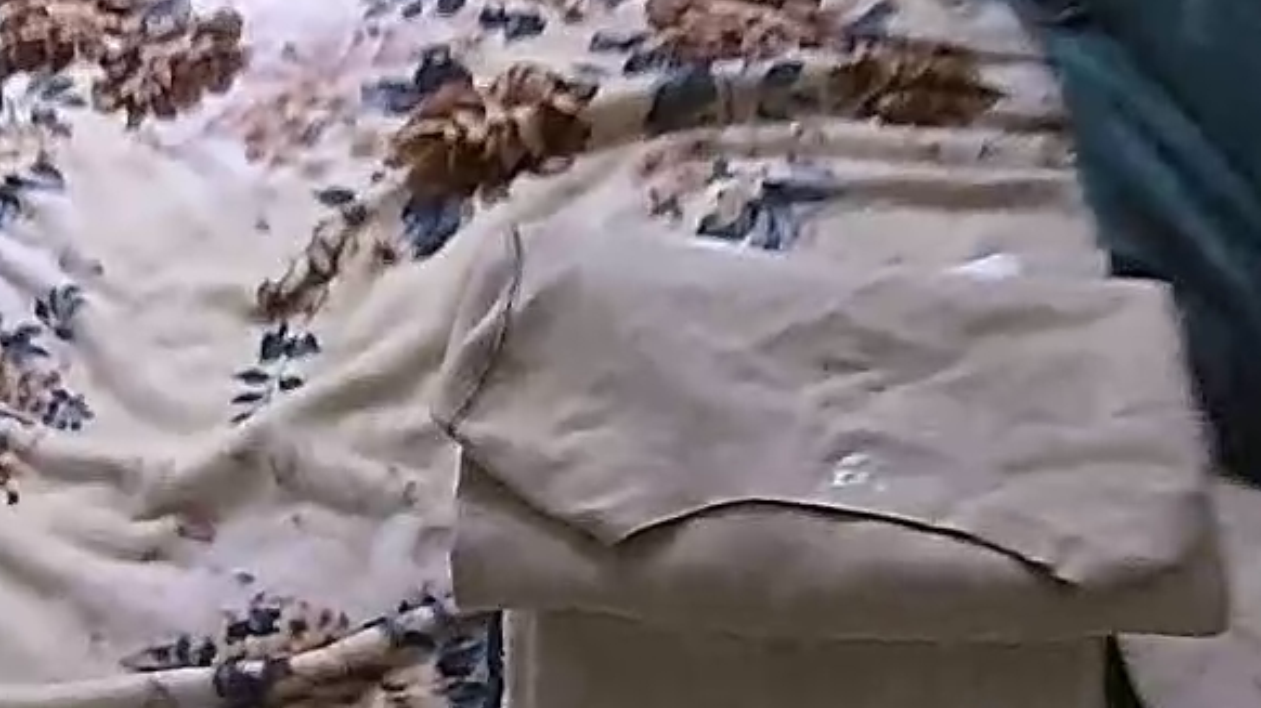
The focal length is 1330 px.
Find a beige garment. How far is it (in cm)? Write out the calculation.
Position in the image: (694, 436)
Endpoints: (439, 403), (1208, 484)
Size in the image = √((1208 − 439)² + (484 − 403)²) = 773 px
True size ≈ 27.7 cm
Distance from the camera = focal length × true size / size in the image = 1330 × 27.7 / 773 = 47.7 cm
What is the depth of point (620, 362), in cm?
48.4
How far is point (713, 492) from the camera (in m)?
0.450
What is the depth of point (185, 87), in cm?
89.7
